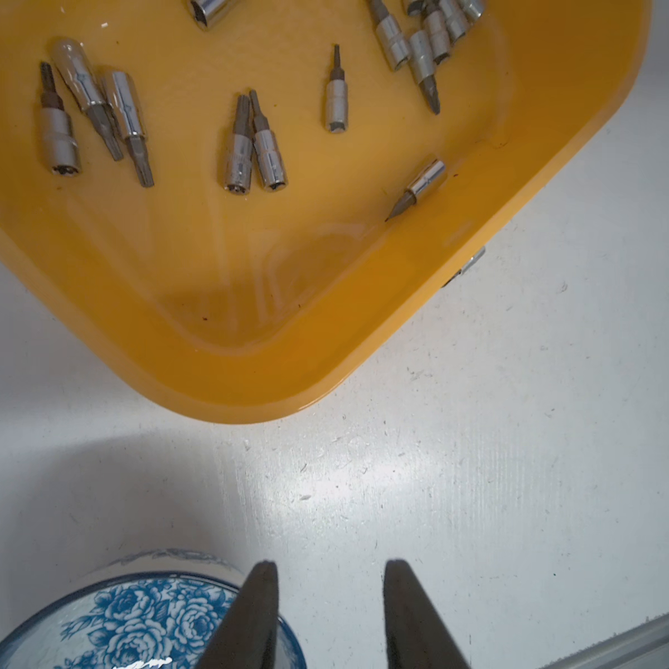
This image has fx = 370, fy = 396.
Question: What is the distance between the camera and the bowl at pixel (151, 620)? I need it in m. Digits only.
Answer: 0.159

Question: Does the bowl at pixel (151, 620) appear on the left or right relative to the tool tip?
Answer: left

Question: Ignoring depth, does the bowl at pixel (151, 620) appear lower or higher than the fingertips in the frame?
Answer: lower

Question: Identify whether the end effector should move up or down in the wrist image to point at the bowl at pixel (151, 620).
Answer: down

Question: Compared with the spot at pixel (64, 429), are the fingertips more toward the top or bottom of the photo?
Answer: bottom

